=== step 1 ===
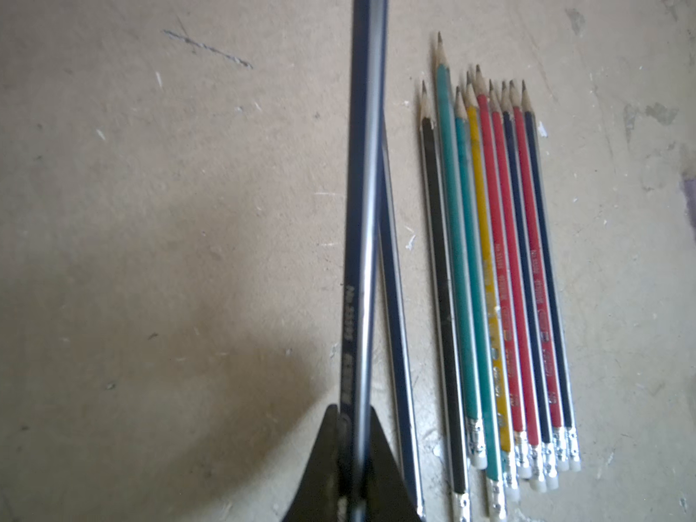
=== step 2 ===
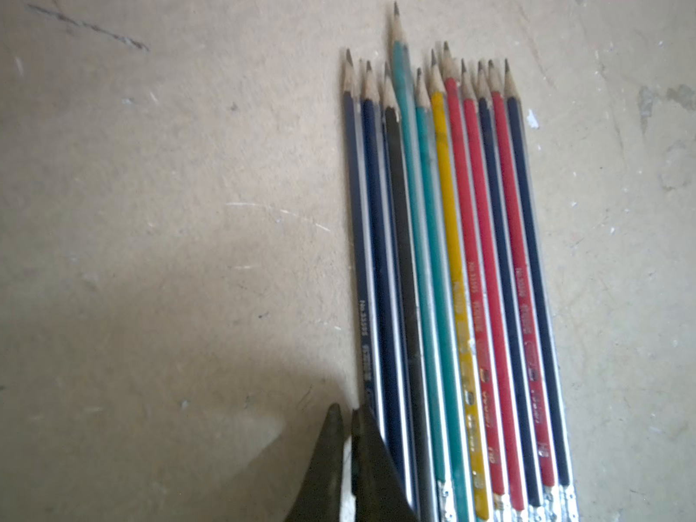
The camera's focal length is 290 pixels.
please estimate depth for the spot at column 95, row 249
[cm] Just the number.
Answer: 8.5
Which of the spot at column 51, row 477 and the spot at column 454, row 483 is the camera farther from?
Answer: spot at column 454, row 483
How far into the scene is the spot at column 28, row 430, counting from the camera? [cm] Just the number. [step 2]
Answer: 7.8
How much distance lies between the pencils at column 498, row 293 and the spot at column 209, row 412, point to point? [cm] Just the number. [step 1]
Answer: 12.9
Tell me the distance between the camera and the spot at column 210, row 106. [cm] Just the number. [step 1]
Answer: 10.9
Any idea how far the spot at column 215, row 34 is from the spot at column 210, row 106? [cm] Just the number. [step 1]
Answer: 2.8
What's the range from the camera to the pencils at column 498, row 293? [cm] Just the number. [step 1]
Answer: 13.9
